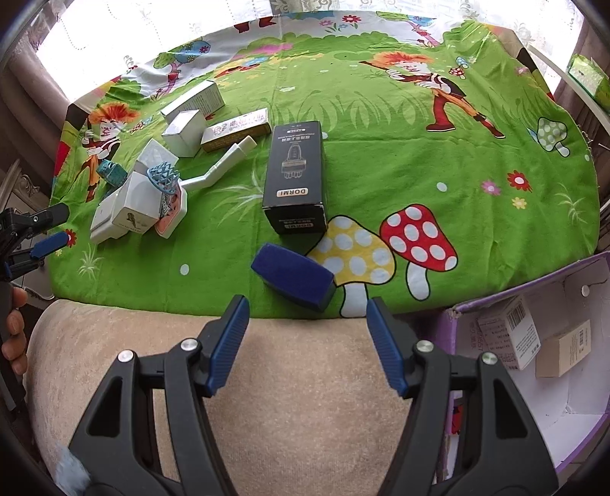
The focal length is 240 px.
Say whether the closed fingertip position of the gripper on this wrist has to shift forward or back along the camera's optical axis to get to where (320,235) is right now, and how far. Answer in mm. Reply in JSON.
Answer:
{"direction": "forward", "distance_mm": 43}

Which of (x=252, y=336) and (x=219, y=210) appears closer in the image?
(x=252, y=336)

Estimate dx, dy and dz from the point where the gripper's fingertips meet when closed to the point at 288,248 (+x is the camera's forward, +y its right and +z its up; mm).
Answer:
(42, -16, 29)

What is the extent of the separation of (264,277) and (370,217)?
90mm

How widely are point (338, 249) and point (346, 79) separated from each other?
0.26 m

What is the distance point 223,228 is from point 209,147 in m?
0.11

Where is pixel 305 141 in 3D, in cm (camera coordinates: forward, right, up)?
(16.3, -0.2, 7.0)

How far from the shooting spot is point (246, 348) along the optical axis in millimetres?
113

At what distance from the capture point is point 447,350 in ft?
0.39

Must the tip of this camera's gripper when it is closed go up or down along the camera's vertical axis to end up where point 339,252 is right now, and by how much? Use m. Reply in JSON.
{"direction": "up", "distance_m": 0.026}

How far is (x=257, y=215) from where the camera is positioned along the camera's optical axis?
7.40 inches

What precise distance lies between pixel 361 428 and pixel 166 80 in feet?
2.22

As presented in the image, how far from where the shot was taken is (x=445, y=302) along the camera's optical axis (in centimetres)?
13.8

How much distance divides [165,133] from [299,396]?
27.3cm

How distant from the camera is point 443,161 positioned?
0.611 feet

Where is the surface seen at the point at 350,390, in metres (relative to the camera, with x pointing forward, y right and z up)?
(0.095, 0.020, -0.074)

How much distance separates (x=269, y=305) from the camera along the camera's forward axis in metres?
0.15

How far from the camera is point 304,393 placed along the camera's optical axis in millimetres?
91

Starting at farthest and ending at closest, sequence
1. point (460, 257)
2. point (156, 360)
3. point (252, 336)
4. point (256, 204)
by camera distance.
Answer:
point (256, 204), point (460, 257), point (252, 336), point (156, 360)

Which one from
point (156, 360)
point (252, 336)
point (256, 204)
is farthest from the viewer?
point (256, 204)

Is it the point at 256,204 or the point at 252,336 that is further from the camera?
the point at 256,204

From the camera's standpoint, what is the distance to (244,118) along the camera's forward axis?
0.746ft

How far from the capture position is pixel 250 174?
0.21m

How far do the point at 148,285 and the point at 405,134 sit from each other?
0.29 m

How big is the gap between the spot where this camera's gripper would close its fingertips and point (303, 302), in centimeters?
0.7

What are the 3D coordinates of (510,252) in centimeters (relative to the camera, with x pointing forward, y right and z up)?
(13.7, 16.3, -1.2)
